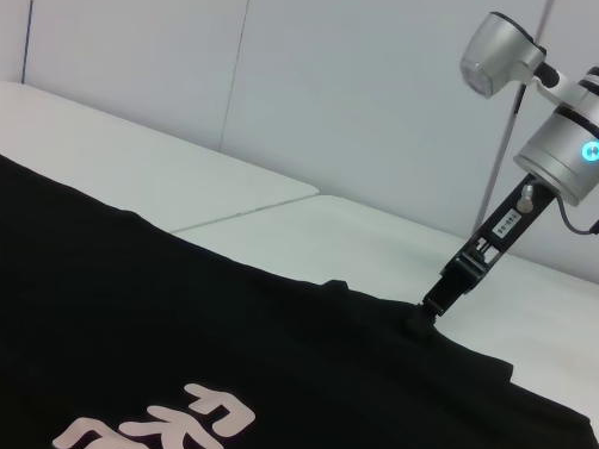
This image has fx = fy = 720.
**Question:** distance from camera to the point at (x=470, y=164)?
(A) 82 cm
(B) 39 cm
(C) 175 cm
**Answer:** A

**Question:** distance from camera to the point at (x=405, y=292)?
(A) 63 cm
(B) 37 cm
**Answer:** A

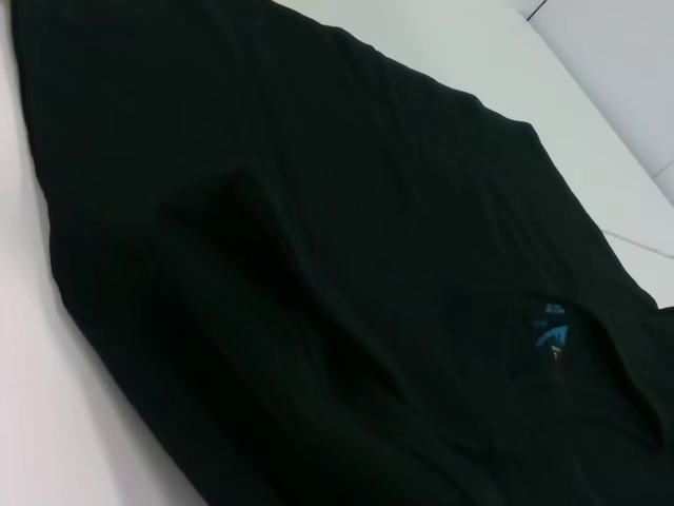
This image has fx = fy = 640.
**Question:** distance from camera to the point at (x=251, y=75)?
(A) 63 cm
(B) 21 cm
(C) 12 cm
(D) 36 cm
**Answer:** D

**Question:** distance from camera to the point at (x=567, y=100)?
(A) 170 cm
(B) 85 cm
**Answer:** B

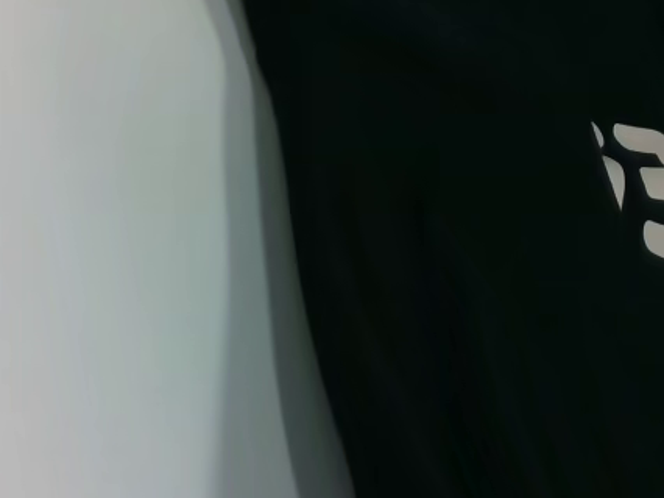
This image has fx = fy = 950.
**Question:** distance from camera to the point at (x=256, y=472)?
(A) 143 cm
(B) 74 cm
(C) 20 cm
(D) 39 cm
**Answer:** C

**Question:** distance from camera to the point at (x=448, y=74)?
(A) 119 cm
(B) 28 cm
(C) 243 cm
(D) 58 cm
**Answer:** B

